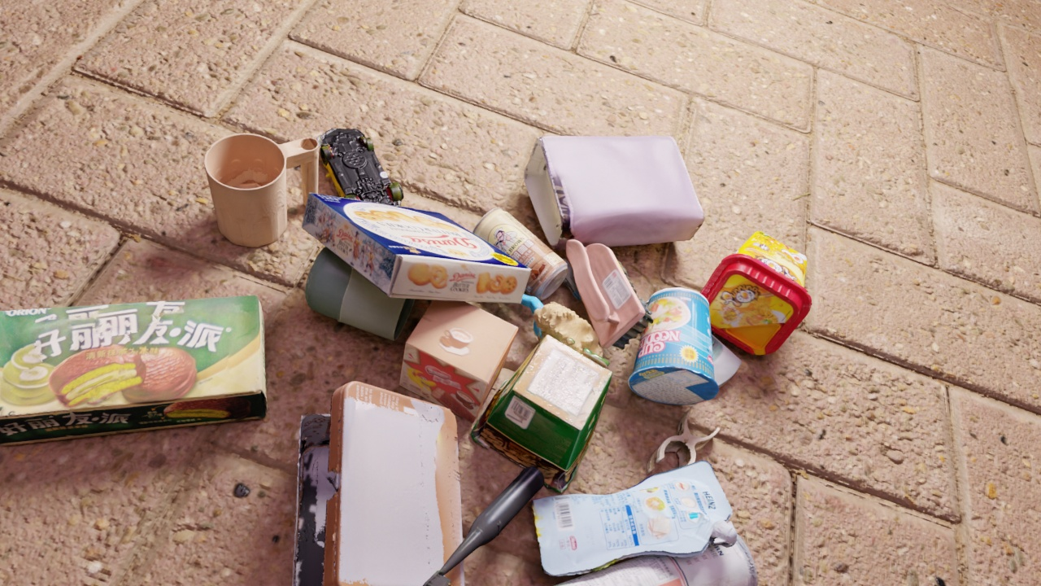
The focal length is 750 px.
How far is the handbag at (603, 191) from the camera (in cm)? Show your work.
Opposite edges: (527, 190), (695, 190)
Physical span parallel to the image plane ≈ 21.7 cm
Apparent span = 695 - 527 = 168 px
Distance from the camera = focal length · physical span / apparent span = 750 · 21.7 / 168 = 96.9 cm
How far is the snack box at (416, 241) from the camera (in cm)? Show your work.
Opposite edges: (309, 234), (530, 271)
Physical span parallel to the image plane ≈ 24.0 cm
Apparent span = √((530 - 309)² + (271 - 234)²) = 224 px
Distance from the camera = focal length · physical span / apparent span = 750 · 24.0 / 224 = 80.4 cm
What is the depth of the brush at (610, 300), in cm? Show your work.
Opposite edges: (568, 239), (615, 344)
Physical span parallel to the image plane ≈ 13.2 cm
Apparent span = √((615 - 568)² + (344 - 239)²) = 115 px
Distance from the camera = focal length · physical span / apparent span = 750 · 13.2 / 115 = 86.1 cm
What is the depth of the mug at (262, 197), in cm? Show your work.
Opposite edges: (208, 187), (318, 187)
Physical span parallel to the image plane ≈ 12.5 cm
Apparent span = 318 - 208 = 110 px
Distance from the camera = focal length · physical span / apparent span = 750 · 12.5 / 110 = 85.2 cm
